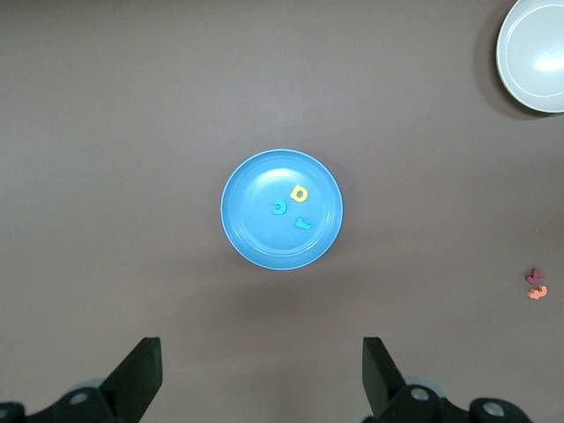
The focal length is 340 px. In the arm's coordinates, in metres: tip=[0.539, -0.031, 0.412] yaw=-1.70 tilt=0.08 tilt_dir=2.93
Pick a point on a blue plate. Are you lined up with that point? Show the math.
Blue plate: at (280, 200)
Spot straight below the gripper: (280, 212)
Error right in the image ≈ 0.001 m
Error up in the image ≈ 0.020 m
Image right, in the arm's axes = (cos(yaw), sin(yaw)) = (cos(-1.70), sin(-1.70)) = (-0.129, -0.992)
Image up, in the arm's axes = (-sin(yaw), cos(yaw)) = (0.992, -0.129)
Move = error right × image right + error up × image up = 0.001 × (-0.129, -0.992) + 0.020 × (0.992, -0.129) = (0.020, -0.004) m
Target = tip + move = (0.539, -0.031) + (0.020, -0.004) = (0.559, -0.035) m
Distance to move = √(0.020² + (-0.004)²) = 0.02040 m
Lined up (within 0.02 m)? 0.02040 ≥ 0.02, so no
